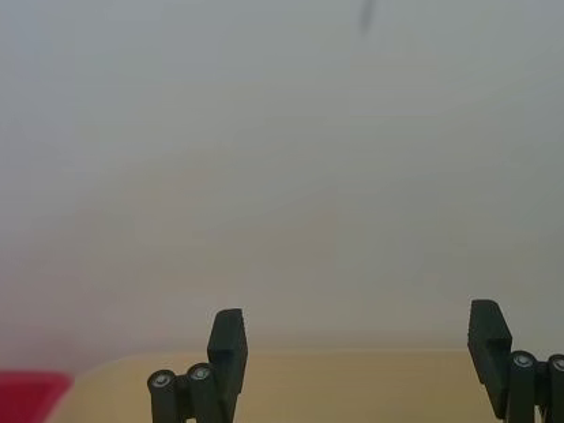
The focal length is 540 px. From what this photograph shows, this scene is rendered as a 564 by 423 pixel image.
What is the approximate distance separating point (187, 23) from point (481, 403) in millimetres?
355

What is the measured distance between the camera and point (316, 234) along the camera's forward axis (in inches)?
16.39

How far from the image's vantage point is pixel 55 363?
0.498m

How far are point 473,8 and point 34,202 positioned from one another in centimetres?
35.1

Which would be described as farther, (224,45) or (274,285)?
(274,285)

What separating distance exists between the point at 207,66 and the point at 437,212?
19.7 centimetres

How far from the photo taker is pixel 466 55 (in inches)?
13.58

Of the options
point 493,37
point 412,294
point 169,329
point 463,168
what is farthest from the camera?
point 169,329

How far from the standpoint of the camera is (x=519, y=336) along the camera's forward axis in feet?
1.427

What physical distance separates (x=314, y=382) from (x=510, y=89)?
25.7 cm

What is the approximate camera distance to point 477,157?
375 mm

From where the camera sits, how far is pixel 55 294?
0.469m

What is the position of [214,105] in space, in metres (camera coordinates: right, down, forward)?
(-0.046, -0.074, 0.382)

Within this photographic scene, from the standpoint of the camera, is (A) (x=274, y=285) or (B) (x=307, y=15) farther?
(A) (x=274, y=285)

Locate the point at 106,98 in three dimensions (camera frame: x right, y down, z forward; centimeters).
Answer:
(-12.2, -7.9, 38.9)

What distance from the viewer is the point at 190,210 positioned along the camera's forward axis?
1.381 feet

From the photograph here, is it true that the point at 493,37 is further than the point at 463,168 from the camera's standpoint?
No

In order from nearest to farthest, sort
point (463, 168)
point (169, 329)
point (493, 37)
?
point (493, 37)
point (463, 168)
point (169, 329)

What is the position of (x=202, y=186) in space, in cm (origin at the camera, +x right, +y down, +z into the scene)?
(-5.9, -1.9, 41.0)

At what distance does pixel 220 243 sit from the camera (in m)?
0.430

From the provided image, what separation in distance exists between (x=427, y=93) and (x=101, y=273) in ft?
0.968

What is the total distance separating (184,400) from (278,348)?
0.322 m

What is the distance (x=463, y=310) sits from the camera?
0.431 meters
